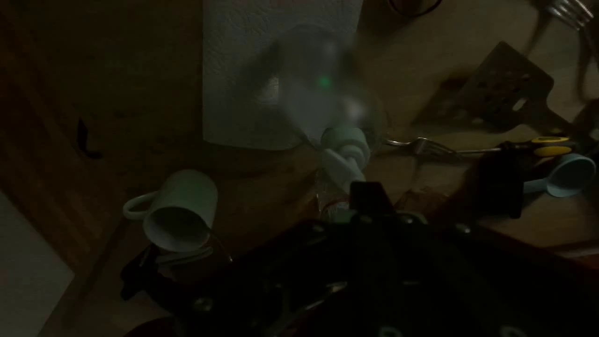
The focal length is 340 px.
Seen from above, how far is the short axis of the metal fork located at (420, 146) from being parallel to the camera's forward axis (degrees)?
14
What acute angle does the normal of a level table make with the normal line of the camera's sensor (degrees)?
34
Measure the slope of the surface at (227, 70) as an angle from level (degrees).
2
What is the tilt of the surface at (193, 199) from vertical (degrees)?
5
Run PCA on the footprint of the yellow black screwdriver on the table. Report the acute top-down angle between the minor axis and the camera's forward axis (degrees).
4
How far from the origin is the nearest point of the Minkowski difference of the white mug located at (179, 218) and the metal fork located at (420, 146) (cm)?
24
